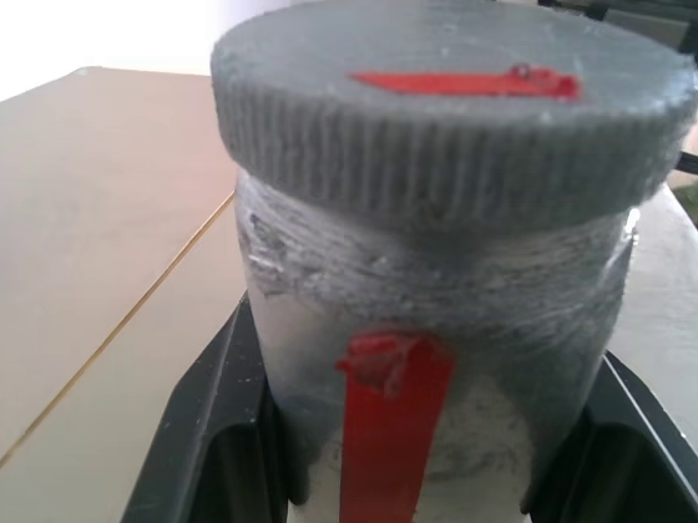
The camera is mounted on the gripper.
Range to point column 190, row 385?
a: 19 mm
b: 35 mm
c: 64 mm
c
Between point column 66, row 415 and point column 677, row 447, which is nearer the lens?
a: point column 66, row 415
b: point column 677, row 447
b
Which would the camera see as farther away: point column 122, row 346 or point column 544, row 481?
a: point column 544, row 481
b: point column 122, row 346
b
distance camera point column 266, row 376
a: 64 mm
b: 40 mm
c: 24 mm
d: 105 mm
a
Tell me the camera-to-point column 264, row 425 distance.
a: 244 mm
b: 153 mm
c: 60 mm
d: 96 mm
c
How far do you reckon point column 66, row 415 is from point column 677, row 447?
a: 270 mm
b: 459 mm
a
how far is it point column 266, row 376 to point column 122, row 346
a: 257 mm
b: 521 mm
a
